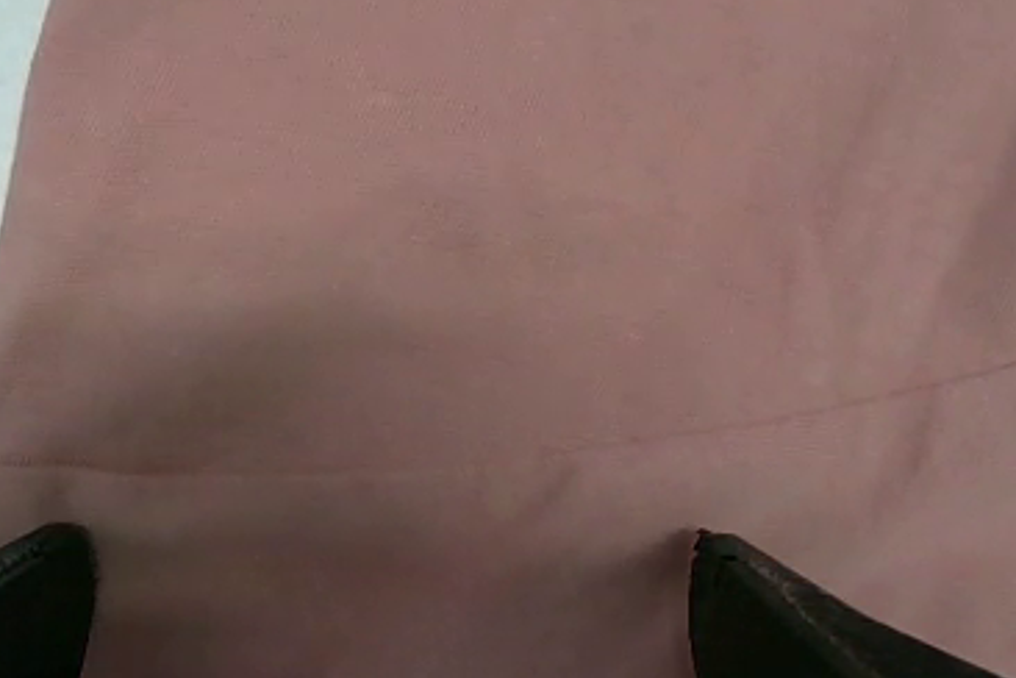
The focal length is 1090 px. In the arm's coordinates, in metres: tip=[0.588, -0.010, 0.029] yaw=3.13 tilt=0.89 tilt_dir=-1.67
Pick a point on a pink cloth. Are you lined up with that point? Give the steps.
Pink cloth: at (564, 159)
Spot straight below the gripper: (382, 553)
Offset right in the picture: about 0.025 m
Offset up in the picture: about 0.055 m
Picture right, in the arm's axes = (cos(yaw), sin(yaw)) = (cos(3.13), sin(3.13)) = (-1.000, 0.012)
Picture up, in the arm's axes = (-sin(yaw), cos(yaw)) = (-0.012, -1.000)
Move = offset right * picture right + offset up * picture up = 0.025 * (-1.000, 0.012) + 0.055 * (-0.012, -1.000) = (-0.026, -0.055) m
Target = tip + move = (0.588, -0.010) + (-0.026, -0.055) = (0.562, -0.065) m
Length of the move = sqrt((-0.026)^2 + (-0.055)^2) = 0.061 m
Lined up (within 0.02 m)? 0.061 >= 0.02, so no
